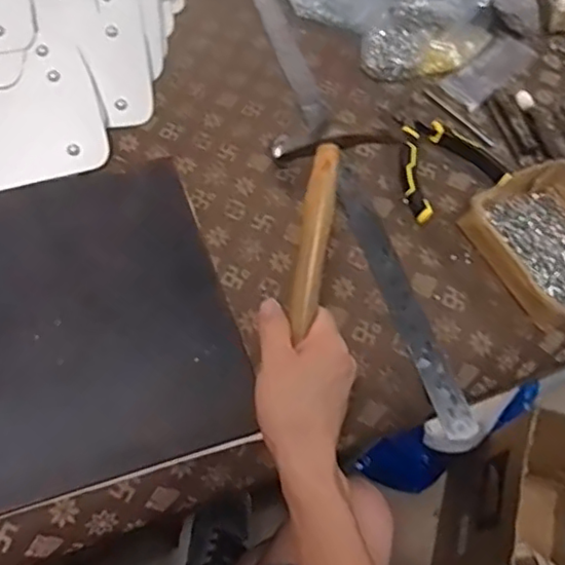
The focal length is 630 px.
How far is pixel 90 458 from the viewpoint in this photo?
47.6cm

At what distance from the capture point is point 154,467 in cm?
48.3

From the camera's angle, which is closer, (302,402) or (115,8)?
(302,402)

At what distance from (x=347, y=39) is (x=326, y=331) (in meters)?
0.416

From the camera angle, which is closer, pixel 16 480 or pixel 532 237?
pixel 16 480

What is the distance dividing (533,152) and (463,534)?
656mm

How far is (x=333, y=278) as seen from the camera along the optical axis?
594 millimetres

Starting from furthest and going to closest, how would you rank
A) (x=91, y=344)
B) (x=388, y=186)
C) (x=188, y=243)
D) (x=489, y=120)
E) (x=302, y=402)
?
(x=489, y=120) > (x=388, y=186) > (x=188, y=243) > (x=91, y=344) > (x=302, y=402)

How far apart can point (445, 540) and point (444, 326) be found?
0.732 meters

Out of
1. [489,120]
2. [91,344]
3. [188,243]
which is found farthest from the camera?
[489,120]

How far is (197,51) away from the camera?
0.712 m

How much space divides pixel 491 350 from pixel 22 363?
40.3 cm

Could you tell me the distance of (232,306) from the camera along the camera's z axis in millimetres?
564

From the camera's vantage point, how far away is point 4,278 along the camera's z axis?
1.760ft

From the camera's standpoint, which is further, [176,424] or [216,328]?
[216,328]

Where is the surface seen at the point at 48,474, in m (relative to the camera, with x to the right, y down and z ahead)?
(-0.176, 0.145, 0.466)

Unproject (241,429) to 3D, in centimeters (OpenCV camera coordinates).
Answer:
(-3.3, 11.7, 50.4)

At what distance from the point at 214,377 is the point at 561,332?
0.323 meters

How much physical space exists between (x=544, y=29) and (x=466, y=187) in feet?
0.893

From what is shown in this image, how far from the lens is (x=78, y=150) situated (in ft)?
1.985

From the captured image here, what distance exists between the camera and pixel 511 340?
583mm

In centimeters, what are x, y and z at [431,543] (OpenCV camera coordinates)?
(27.0, 47.8, 119.8)

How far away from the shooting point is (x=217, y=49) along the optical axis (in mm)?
719
